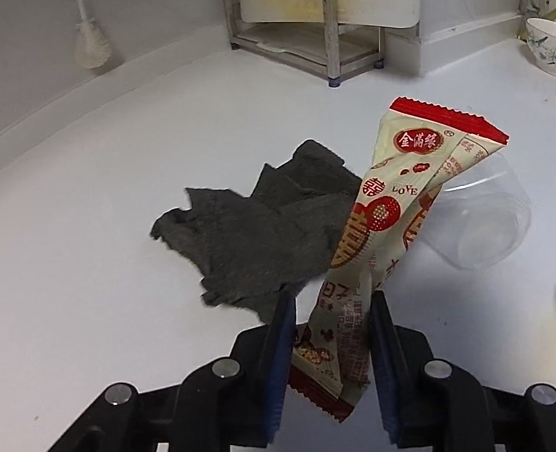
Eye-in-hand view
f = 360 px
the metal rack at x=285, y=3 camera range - 34 centimetres
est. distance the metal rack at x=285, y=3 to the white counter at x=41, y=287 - 36 centimetres
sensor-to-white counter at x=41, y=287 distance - 22 centimetres
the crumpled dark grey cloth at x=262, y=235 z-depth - 19 centimetres
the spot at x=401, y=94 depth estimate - 32 centimetres
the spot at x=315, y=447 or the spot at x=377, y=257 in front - The spot at x=377, y=257
